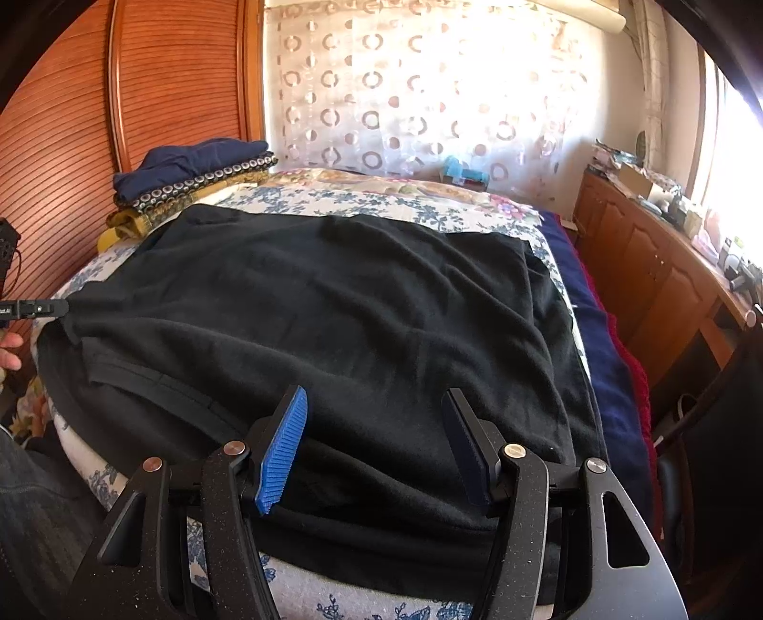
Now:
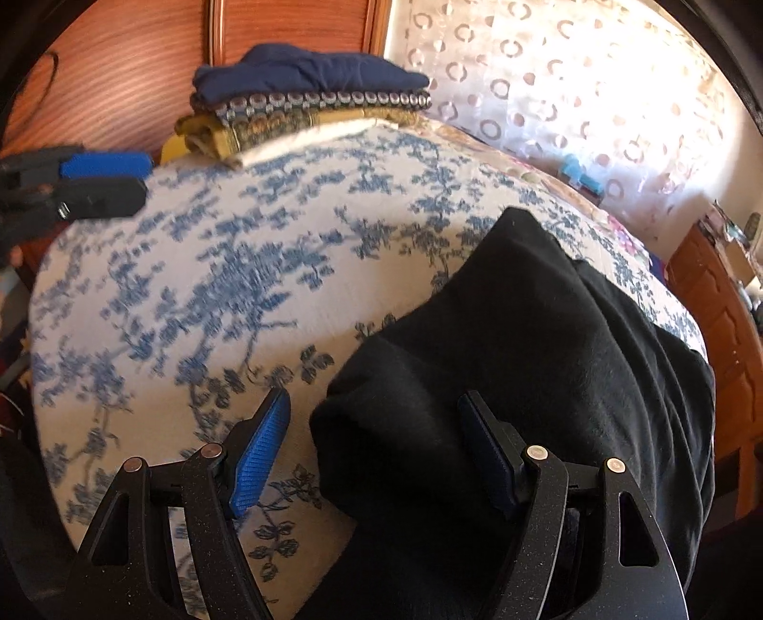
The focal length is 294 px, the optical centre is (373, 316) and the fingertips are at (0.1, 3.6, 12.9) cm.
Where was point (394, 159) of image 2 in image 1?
[248, 207]
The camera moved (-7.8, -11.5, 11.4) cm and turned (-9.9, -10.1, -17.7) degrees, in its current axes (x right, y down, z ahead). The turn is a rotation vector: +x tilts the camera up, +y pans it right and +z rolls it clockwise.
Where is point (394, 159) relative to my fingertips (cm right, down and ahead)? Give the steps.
Same point in image 1: (248, 207)
Lens distortion: too large to triangulate
Estimated depth ≈ 27.9 cm
Right of the camera ≈ 2.1 cm
Down from the camera ≈ -16.6 cm
From the fingertips = (right, down, depth) − fingertips = (2.1, -16.6, 27.9) − (0.1, 3.6, 12.9) = (2.0, -20.2, 15.0) cm
Between the fingers? no
